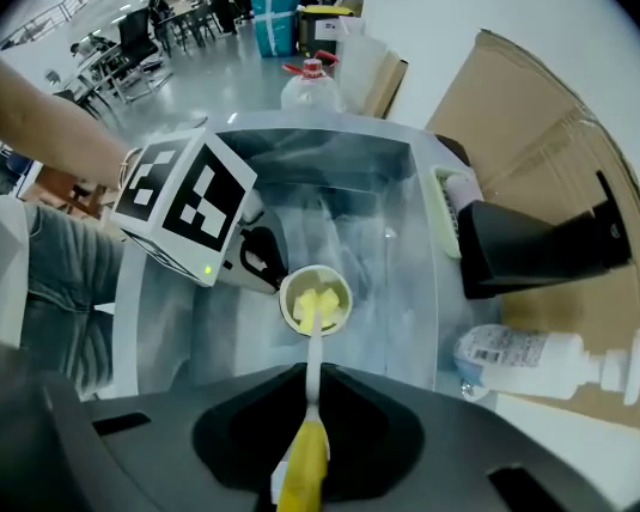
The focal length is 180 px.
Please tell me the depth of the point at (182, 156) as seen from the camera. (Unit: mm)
75 mm

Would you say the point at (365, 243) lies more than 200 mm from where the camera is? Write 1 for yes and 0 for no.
1

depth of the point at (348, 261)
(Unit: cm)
32 cm

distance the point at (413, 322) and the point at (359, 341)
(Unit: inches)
4 in

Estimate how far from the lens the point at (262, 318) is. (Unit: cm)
27 cm

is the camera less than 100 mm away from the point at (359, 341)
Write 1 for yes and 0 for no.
0

